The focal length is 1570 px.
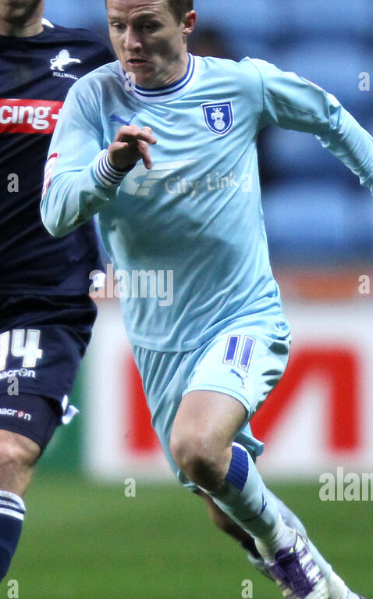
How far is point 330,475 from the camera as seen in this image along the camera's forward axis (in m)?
10.4

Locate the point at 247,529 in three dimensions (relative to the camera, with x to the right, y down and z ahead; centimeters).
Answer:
(17, 65, 441)

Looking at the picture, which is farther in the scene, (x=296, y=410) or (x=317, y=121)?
(x=296, y=410)

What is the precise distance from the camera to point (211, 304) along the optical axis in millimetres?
4537

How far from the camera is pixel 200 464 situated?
415 cm

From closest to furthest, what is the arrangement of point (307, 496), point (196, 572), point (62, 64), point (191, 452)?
1. point (191, 452)
2. point (62, 64)
3. point (196, 572)
4. point (307, 496)

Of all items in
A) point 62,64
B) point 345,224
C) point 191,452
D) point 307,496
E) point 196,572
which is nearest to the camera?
point 191,452

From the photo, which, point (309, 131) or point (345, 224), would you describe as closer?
point (309, 131)

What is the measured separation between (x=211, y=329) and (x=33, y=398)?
56cm

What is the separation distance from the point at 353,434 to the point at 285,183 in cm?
365

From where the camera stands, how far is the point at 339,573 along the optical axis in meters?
7.43

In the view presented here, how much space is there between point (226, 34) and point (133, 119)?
9.76 m

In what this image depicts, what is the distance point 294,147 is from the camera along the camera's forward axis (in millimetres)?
13545

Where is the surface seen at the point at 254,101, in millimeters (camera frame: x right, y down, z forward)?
(200, -578, 4620)

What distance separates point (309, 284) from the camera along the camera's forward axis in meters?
10.7

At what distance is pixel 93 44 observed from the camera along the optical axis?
17.1 ft

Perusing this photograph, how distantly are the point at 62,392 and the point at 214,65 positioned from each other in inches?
42.0

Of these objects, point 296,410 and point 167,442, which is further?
point 296,410

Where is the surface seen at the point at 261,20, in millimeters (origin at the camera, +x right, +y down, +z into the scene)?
(703, -2604, 14760)

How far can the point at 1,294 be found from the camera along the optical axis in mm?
4843

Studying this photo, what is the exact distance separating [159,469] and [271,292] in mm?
6126

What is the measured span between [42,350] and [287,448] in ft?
19.0

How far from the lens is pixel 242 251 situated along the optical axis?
456cm
